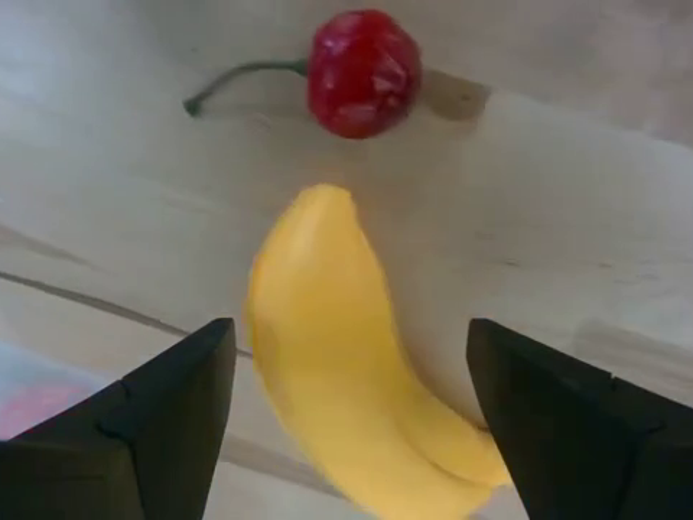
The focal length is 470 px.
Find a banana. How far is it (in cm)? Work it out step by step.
Position in the image: (344, 361)
Edge pixels: (278, 417), (401, 345)
Span in the image = √((401 - 278)² + (417 - 345)²) = 143 px
Real span ≈ 3.8 cm
Distance from the camera = focal length · real span / span in the image = 470 · 3.8 / 143 = 12.5 cm
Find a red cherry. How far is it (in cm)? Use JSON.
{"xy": [363, 72], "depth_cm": 8.6}
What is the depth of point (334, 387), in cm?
12.2
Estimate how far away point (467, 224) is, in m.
0.12
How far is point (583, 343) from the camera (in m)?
0.12
